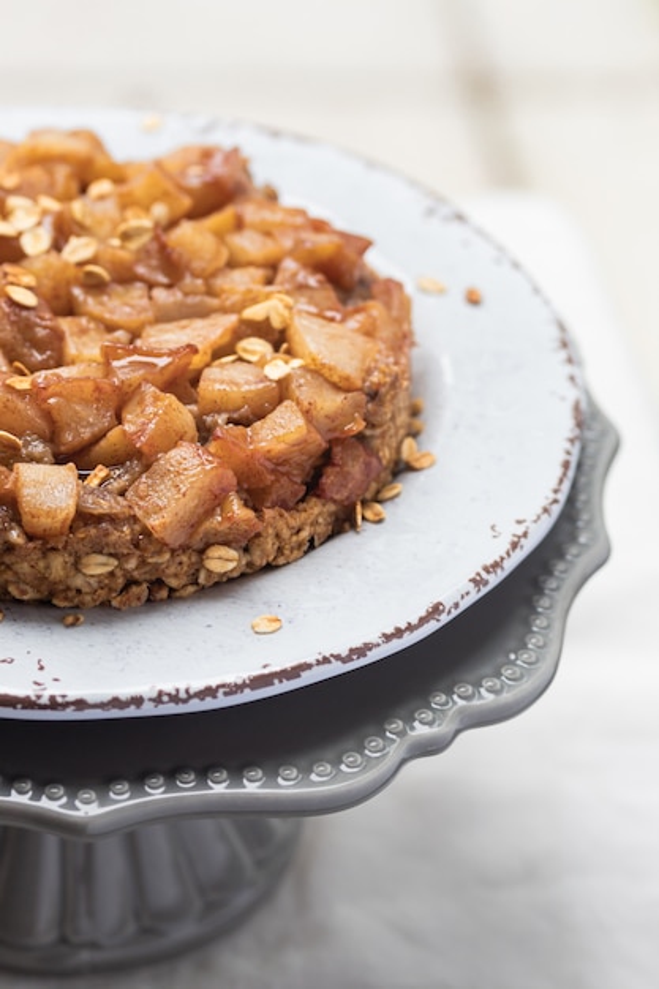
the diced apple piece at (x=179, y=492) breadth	1.6 cm.
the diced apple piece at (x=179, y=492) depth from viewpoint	46.0 cm.
